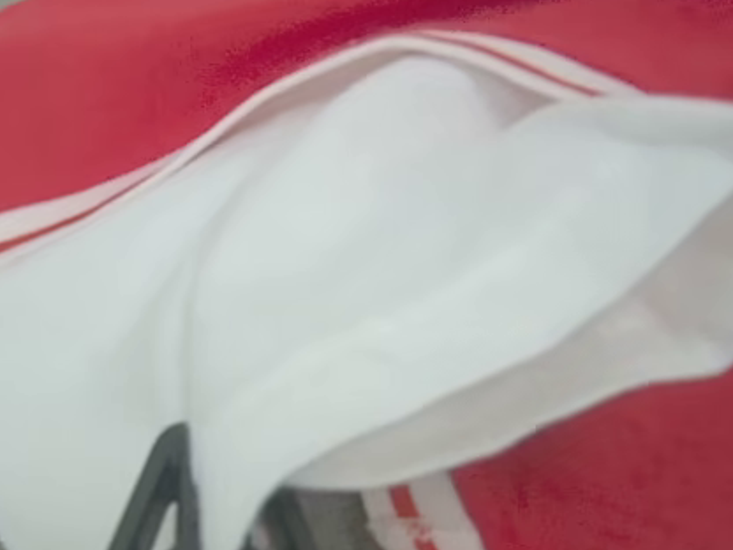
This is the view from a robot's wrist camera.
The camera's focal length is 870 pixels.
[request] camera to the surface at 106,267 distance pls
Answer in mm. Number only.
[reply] 144
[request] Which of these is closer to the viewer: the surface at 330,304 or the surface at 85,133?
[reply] surface at 330,304
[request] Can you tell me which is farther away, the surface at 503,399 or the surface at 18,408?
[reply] surface at 18,408
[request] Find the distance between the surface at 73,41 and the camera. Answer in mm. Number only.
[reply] 157
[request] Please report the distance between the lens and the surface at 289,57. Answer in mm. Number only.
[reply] 156
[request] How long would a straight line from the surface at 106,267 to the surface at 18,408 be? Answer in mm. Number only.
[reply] 28
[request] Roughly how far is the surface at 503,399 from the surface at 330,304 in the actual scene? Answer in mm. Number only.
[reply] 24
